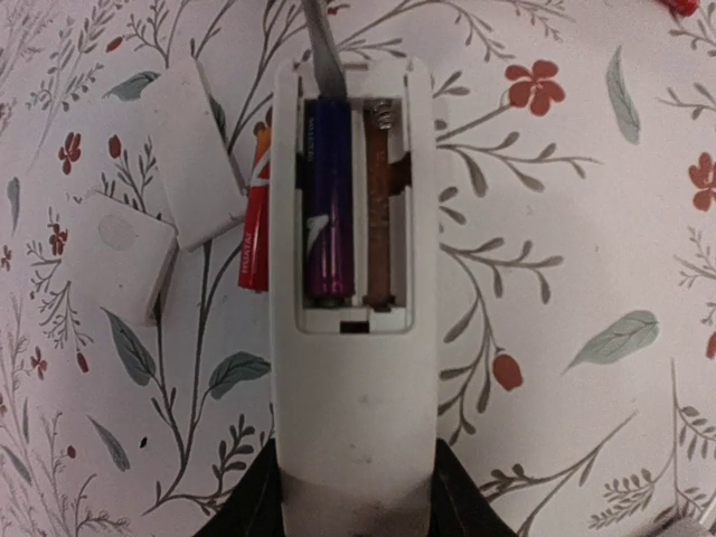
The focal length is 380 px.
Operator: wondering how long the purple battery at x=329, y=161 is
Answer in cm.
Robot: about 4.4 cm
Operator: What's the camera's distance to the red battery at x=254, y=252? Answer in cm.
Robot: about 9.6 cm
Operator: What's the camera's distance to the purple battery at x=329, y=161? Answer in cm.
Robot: about 7.6 cm
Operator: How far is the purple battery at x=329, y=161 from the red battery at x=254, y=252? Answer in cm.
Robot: about 3.3 cm
